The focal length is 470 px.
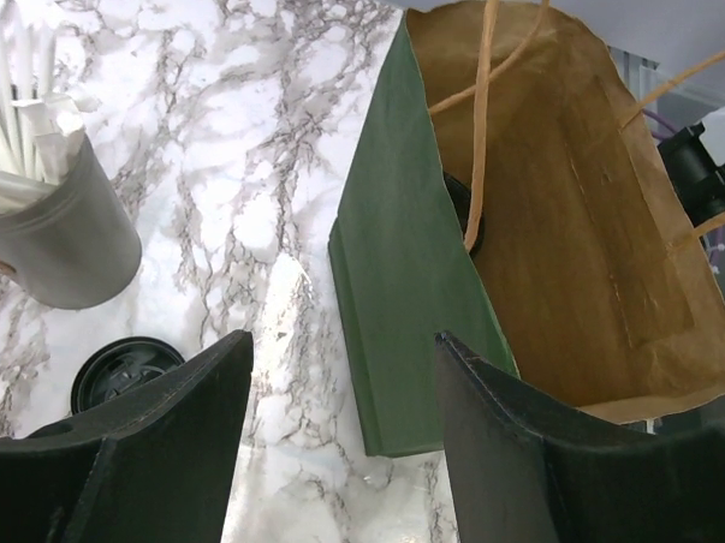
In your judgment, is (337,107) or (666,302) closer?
(666,302)

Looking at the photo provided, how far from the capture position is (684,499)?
0.128ft

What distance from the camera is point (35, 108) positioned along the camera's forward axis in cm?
25.1

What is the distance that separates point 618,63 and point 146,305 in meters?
0.712

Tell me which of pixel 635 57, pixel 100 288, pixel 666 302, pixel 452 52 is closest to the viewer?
pixel 666 302

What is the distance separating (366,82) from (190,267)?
31.9cm

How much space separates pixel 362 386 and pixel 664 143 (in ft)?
1.277

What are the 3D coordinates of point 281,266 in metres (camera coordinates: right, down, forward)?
(-0.080, -0.005, 0.468)

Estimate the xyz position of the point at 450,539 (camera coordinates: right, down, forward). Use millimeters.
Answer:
(75, 228, 392)

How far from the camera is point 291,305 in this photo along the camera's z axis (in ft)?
1.485

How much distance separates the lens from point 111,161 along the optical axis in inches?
18.92

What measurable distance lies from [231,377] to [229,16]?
60.0 centimetres

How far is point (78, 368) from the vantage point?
0.395 m

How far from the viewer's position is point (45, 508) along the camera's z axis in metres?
0.054

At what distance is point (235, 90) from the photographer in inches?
21.53

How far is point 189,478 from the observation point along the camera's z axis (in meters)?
0.094

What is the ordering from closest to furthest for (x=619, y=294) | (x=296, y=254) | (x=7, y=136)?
(x=619, y=294)
(x=7, y=136)
(x=296, y=254)

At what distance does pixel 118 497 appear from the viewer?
0.220ft

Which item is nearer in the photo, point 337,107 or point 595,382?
point 595,382

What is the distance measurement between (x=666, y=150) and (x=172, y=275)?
19.78 inches

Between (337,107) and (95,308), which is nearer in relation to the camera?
(95,308)

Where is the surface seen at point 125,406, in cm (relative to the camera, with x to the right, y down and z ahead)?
(-4.4, 2.5, 8.6)

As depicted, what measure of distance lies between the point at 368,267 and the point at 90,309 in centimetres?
26.3
